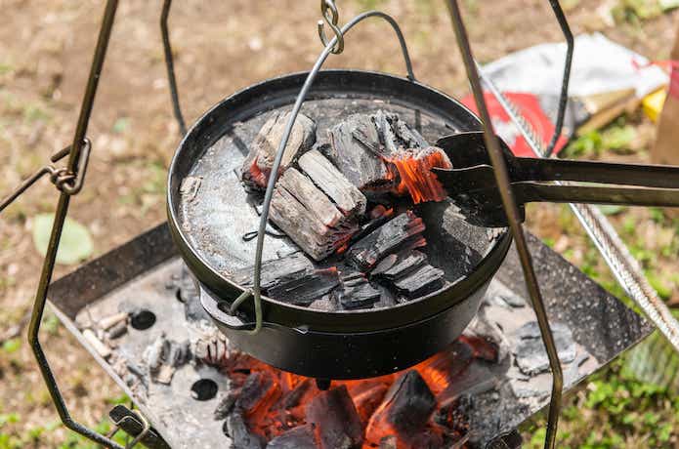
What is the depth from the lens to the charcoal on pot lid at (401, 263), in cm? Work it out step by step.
Edge pixels: (371, 277), (424, 253)
True span across the view: about 4.3 cm
Apparent span = sqrt((424 - 371)^2 + (277 - 253)^2) = 58 px
Focal length: about 1410 px
Depth = focal length * true span / apparent span = 1410 * 4.3 / 58 = 104.5 cm
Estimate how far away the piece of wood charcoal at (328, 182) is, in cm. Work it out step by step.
Edge pixels: (303, 154), (363, 213)
True span across the view: about 6.3 cm
Apparent span = sqrt((363 - 303)^2 + (213 - 154)^2) = 84 px
Depth = focal length * true span / apparent span = 1410 * 6.3 / 84 = 105.8 cm
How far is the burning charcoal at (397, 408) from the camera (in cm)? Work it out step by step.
Edge pixels: (419, 372), (371, 444)
True span across the view: about 7.4 cm
Apparent span = sqrt((419 - 371)^2 + (444 - 372)^2) = 87 px
Depth = focal length * true span / apparent span = 1410 * 7.4 / 87 = 119.9 cm
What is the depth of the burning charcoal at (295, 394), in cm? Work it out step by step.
Edge pixels: (310, 379), (284, 408)
True span across the view: about 3.4 cm
Apparent span = sqrt((310 - 284)^2 + (408 - 379)^2) = 39 px
Depth = focal length * true span / apparent span = 1410 * 3.4 / 39 = 122.9 cm
